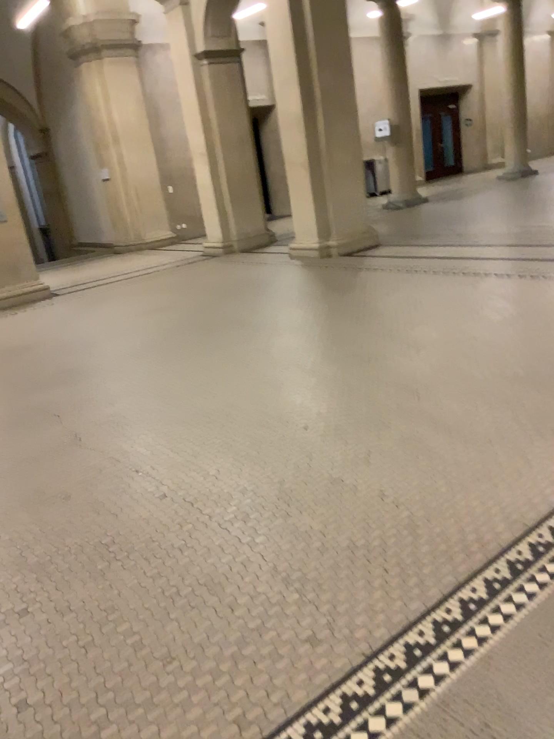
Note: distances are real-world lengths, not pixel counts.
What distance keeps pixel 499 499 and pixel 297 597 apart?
0.90 metres

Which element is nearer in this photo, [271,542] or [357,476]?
[271,542]

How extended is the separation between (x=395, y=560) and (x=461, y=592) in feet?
0.86

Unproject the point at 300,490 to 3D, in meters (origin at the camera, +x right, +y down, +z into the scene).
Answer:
(0.11, 0.57, 2.67)

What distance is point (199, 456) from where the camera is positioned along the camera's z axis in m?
3.15

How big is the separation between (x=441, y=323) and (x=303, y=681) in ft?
11.2

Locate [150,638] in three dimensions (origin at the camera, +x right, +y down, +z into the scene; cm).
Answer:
(-40, 88, 196)

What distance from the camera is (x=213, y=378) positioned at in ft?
14.0

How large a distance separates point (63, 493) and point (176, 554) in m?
0.92

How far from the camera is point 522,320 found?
14.5 ft

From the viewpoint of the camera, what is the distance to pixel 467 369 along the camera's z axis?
3.71m

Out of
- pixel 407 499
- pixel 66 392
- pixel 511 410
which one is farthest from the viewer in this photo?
pixel 66 392

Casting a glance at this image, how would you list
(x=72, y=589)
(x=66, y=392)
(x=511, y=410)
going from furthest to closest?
(x=66, y=392) > (x=511, y=410) > (x=72, y=589)

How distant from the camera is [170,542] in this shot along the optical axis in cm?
244

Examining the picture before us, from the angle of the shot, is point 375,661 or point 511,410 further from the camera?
point 511,410

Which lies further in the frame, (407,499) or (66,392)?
(66,392)

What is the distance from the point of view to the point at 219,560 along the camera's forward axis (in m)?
2.29

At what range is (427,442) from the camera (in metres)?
2.91

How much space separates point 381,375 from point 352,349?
1.95 feet

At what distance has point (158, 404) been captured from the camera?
3967 mm

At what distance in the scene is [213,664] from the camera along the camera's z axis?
181 cm

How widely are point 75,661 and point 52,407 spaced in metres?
2.59

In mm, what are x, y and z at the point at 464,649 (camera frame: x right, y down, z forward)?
(530, 808, 1714)
